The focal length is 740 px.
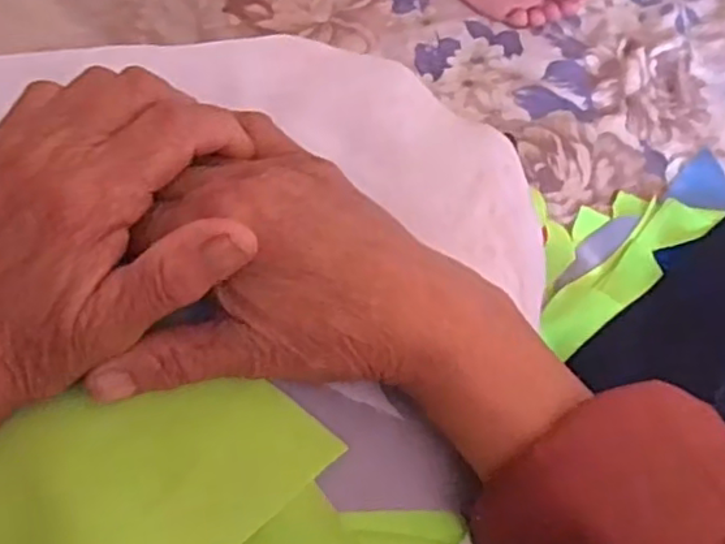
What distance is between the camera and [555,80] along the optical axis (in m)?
0.740

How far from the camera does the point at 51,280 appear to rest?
0.740ft

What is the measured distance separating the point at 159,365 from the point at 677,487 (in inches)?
6.91

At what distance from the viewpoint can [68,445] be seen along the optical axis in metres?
0.242

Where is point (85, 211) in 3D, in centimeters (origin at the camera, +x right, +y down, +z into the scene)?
(-8.5, -1.7, 22.9)

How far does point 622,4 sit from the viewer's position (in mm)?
794

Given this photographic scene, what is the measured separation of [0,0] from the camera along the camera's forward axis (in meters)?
0.787

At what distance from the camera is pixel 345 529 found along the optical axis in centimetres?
24.0

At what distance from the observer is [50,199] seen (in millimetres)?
228

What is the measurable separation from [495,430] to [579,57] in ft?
1.959

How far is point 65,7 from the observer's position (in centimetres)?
78.0

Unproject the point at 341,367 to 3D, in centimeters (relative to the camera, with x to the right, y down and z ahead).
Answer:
(-0.7, 3.2, 23.7)

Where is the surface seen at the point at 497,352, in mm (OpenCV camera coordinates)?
(44, 27, 237)

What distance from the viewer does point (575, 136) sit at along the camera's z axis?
70.4 centimetres
